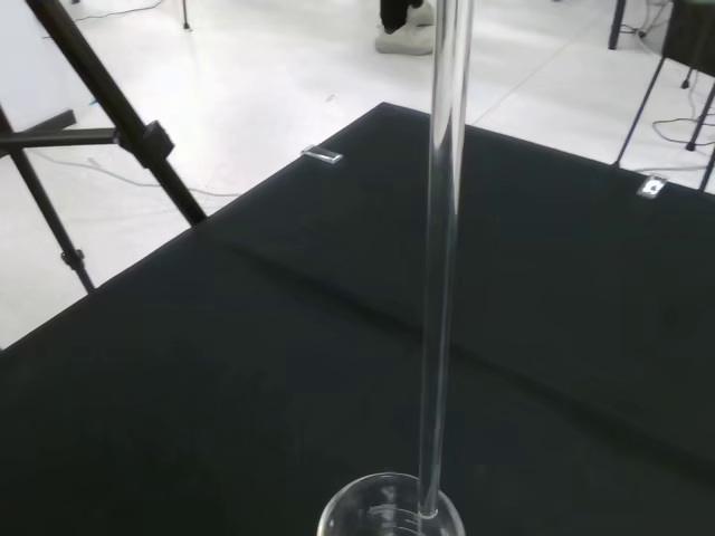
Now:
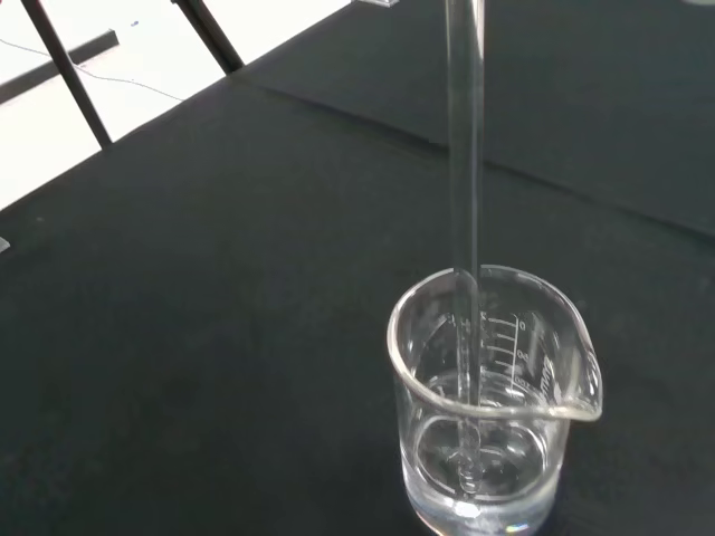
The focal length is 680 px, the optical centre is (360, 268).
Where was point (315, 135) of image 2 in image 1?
[268, 294]
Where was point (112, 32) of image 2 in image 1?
[69, 112]
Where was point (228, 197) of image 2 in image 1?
[191, 355]
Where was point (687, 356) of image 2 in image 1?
[560, 518]
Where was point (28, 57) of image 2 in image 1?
out of view
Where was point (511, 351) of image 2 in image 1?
[416, 532]
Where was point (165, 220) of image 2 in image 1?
[135, 378]
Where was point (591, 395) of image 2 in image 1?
out of view
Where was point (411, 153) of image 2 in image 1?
[349, 315]
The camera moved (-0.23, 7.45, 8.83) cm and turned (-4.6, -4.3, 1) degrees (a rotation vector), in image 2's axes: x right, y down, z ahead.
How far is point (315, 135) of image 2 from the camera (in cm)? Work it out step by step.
Same point in image 1: (268, 294)
Lens distortion: small
Without the rotation = (268, 294) rotated by (4.6, 4.3, -1) degrees = (320, 241)
Shift in y = 241 - 135 = 106 px
Pixels from centre = 241 - 268 = -27 px
Depth = (focal length · move down - pixels from centre · move ahead) / shift = (680 · 7.45 - (-27) · 8.83) / 106 = (5066 - (-238.41)) / 106 = 5304.41 / 106 = 50.0 cm
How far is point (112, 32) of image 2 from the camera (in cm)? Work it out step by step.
Same point in image 1: (69, 112)
Lens distortion: small
Without the rotation = (69, 112) rotated by (4.6, 4.3, -1) degrees = (119, 63)
Shift in y = 63 - 32 = 31 px
Pixels from centre = 63 - 268 = -205 px
Depth = (focal length · move down - pixels from centre · move ahead) / shift = (680 · 7.45 - (-205) · 8.83) / 31 = (5066 - (-1810.15)) / 31 = 6876.15 / 31 = 221.8 cm
